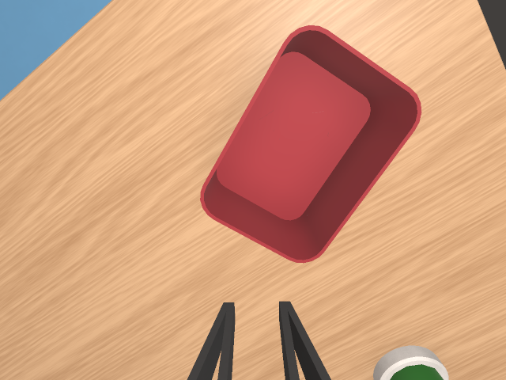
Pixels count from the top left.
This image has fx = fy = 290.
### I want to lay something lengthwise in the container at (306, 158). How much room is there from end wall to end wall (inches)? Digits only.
5.9

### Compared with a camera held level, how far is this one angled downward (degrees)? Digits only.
73

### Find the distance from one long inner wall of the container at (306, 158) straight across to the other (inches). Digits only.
4.2

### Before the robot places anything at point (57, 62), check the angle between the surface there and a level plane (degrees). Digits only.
0

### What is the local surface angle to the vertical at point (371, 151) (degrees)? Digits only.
0

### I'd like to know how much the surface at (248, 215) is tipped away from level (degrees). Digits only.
90

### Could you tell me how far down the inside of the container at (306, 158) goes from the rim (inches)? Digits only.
3.3

